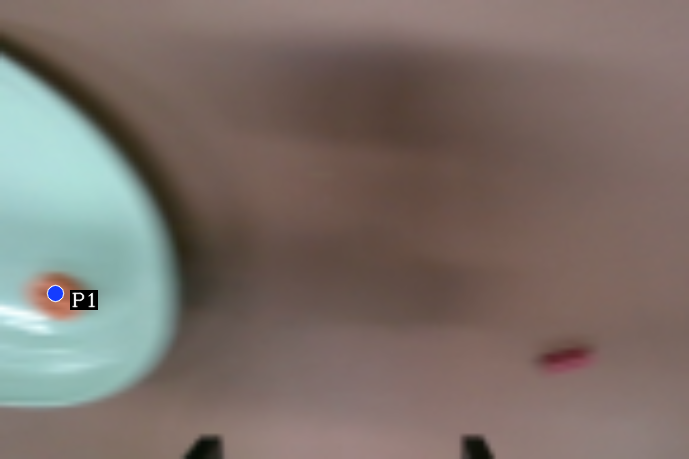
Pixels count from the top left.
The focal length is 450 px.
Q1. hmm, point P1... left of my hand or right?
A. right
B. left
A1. B. left

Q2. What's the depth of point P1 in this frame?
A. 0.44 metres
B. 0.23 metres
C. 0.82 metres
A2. B. 0.23 metres

